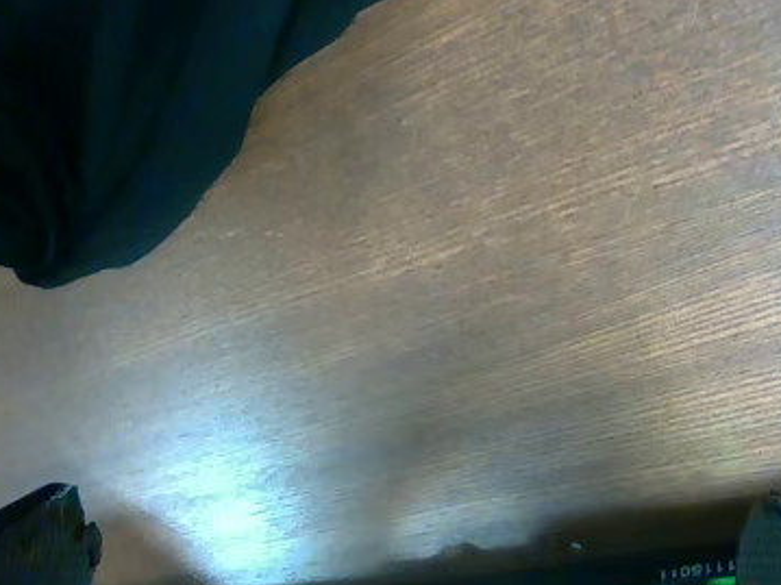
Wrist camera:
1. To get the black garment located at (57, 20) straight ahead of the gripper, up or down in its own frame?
up
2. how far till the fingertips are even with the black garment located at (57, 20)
251mm
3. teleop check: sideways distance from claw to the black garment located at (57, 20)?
159mm to the left
